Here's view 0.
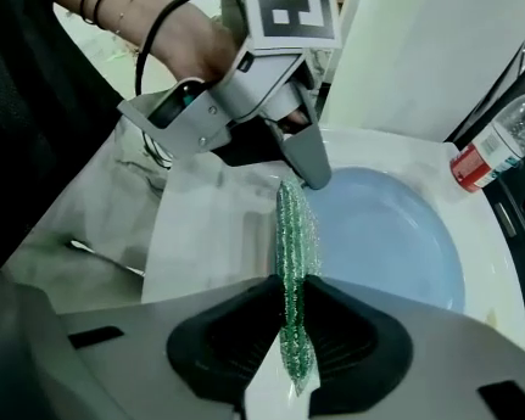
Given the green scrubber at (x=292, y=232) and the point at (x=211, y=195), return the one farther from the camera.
The point at (x=211, y=195)

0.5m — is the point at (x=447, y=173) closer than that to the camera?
Yes

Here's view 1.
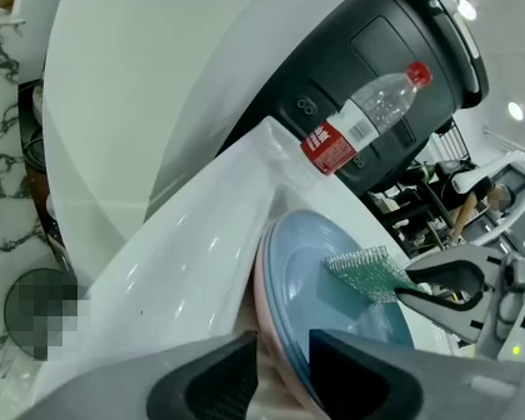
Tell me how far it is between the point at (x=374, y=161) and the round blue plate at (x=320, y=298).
Approx. 0.556m

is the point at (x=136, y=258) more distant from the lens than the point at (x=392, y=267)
No

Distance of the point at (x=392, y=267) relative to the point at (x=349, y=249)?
Approx. 0.055m

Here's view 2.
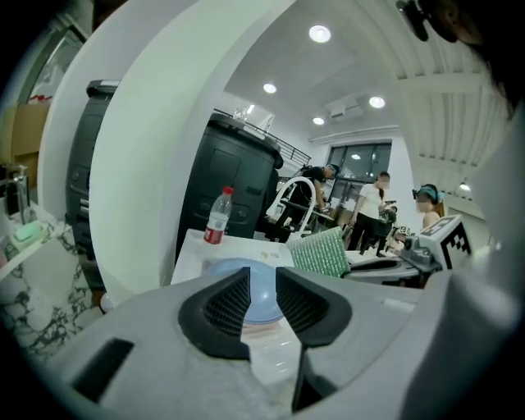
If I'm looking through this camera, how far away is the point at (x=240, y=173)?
Approx. 0.685m

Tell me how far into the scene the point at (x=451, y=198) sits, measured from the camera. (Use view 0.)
Approx. 0.201m

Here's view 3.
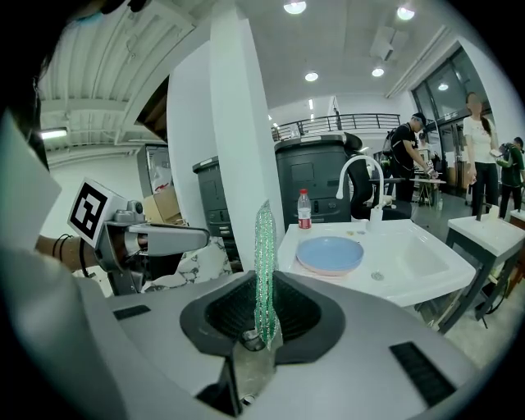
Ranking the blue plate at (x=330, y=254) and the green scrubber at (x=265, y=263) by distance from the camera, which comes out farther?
The blue plate

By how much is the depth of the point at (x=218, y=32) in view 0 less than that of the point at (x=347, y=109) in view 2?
3.343m

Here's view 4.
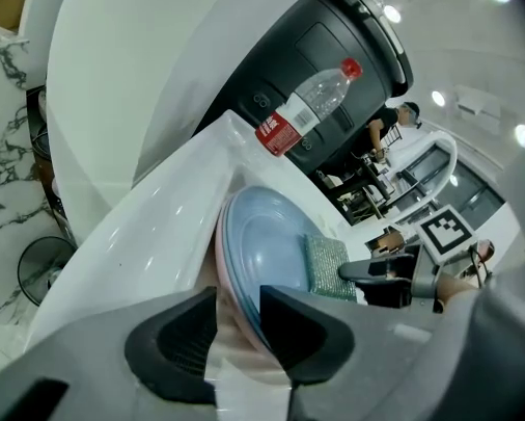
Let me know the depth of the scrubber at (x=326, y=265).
Approx. 0.239m

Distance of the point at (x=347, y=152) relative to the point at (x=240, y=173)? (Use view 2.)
Approx. 6.461m

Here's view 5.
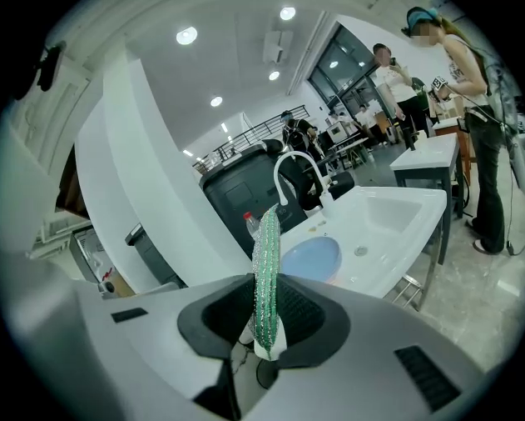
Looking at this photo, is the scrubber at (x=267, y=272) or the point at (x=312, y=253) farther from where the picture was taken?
The point at (x=312, y=253)

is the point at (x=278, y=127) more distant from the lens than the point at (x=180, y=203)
Yes

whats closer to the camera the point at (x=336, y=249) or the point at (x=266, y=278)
The point at (x=266, y=278)

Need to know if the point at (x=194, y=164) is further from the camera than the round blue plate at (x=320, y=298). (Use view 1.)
Yes

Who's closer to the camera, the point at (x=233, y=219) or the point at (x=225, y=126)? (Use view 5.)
The point at (x=233, y=219)

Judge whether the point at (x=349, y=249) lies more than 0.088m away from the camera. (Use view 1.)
Yes

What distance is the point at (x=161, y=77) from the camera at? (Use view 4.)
Approx. 0.095m

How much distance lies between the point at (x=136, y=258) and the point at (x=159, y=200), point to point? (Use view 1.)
Approx. 0.189m

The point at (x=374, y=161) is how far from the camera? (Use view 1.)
Approx. 0.548m

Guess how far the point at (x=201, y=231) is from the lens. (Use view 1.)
Approx. 0.112m

